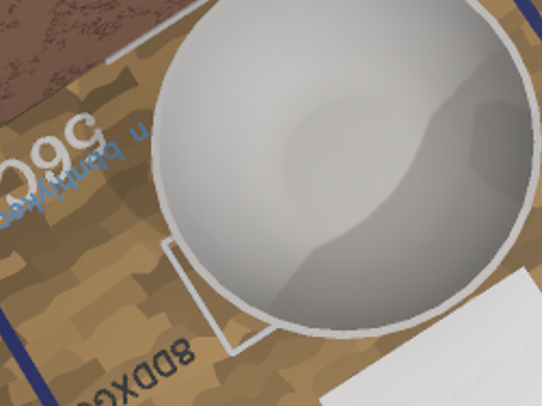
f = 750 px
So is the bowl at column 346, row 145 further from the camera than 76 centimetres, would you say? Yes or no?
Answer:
No.
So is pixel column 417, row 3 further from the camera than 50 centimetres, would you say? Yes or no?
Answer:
No.
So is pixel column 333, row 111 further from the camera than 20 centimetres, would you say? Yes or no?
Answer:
Yes.
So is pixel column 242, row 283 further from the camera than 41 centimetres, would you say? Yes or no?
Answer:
No.
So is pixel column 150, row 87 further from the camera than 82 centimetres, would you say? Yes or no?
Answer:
No.
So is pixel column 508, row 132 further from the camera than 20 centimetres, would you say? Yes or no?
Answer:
Yes.
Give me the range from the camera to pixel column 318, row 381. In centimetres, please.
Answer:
31.7 centimetres.
